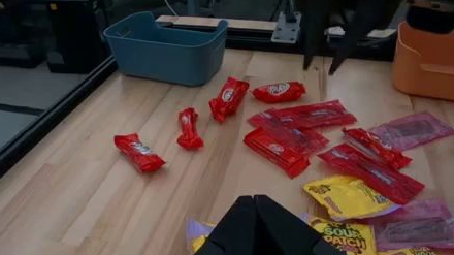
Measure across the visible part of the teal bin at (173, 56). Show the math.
True size ≈ 20.2 cm
Edges: (107, 42), (223, 54)
Apparent size = √((223 − 107)² + (54 − 42)²) = 117 px
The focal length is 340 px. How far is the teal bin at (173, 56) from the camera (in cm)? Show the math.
Distance from the camera = focal length × true size / apparent size = 340 × 20.2 / 117 = 58.7 cm
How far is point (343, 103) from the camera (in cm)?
52.9
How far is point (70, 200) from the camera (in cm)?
38.5
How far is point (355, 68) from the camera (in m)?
0.625
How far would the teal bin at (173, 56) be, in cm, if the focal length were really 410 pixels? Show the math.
Distance from the camera = focal length × true size / apparent size = 410 × 20.2 / 117 = 70.8 cm
